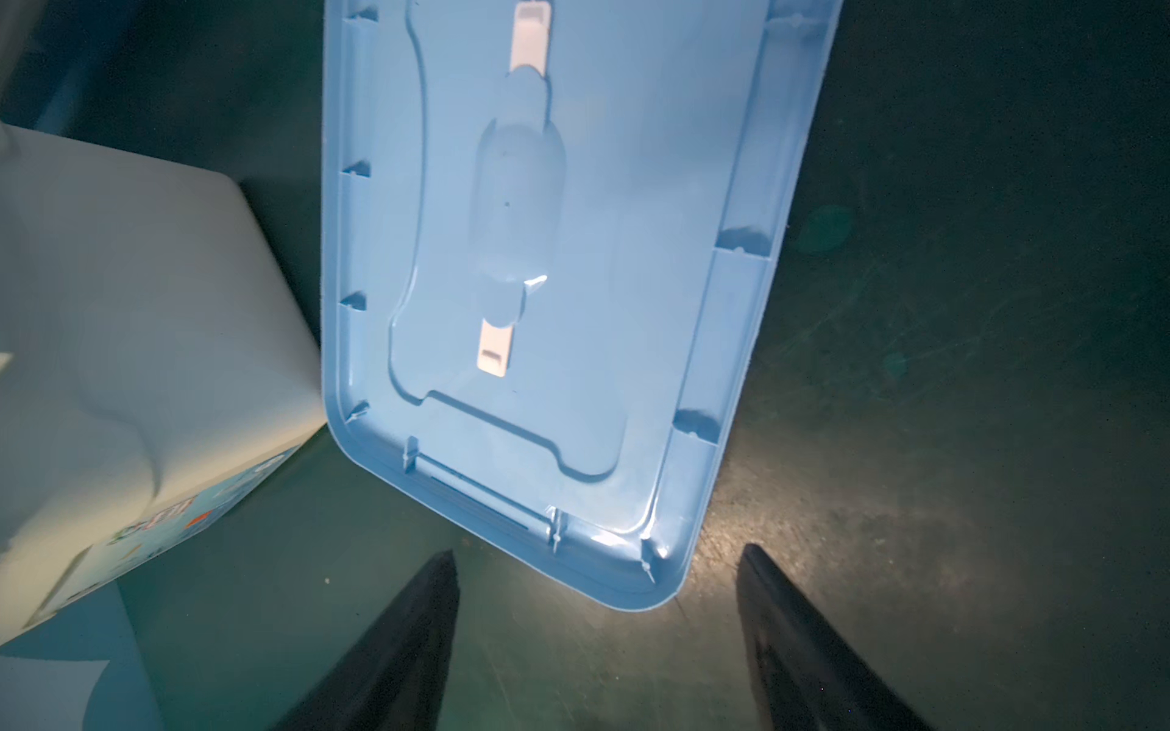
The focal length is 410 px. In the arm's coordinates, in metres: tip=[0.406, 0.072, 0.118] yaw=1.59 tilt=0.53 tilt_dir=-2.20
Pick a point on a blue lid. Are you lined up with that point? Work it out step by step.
Blue lid: pixel (562, 161)
Spot straight below the gripper: (679, 422)
Gap right in the image ≈ -0.056 m
Gap up in the image ≈ 0.109 m
Image right, in the arm's axes = (cos(yaw), sin(yaw)) = (cos(1.59), sin(1.59)) = (-0.019, 1.000)
Image up, in the arm's axes = (-sin(yaw), cos(yaw)) = (-1.000, -0.019)
Move = gap right × image right + gap up × image up = -0.056 × (-0.019, 1.000) + 0.109 × (-1.000, -0.019) = (-0.108, -0.058) m
New position = tip + move = (0.406, 0.072) + (-0.108, -0.058) = (0.298, 0.014) m
Length of the move = √((-0.108)² + (-0.058)²) = 0.123 m
Lined up (within 0.02 m)? 0.123 ≥ 0.02, so no
